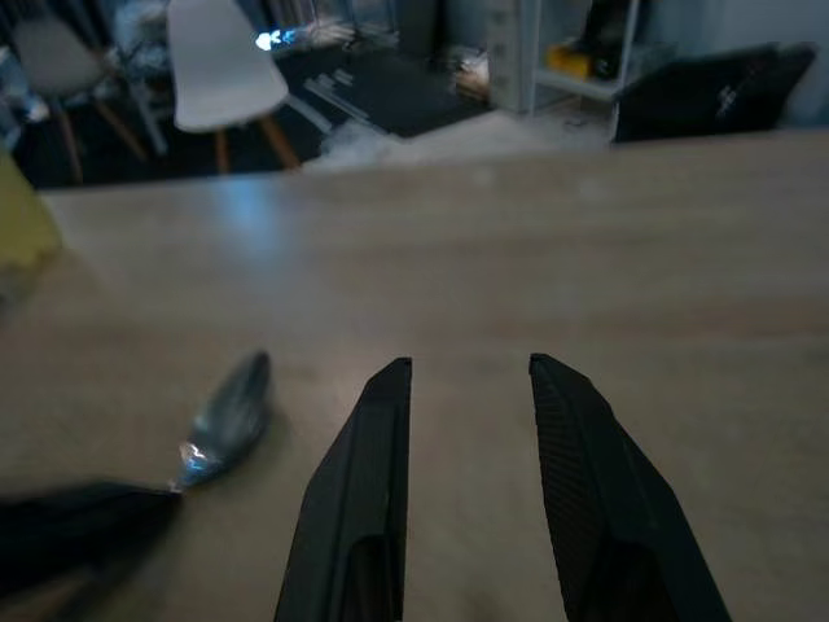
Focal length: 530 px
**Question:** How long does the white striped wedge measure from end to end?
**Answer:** I can't answer that: there isn't a white striped wedge in the photo.

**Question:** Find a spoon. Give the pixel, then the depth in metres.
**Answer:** (227, 408), 0.231 metres

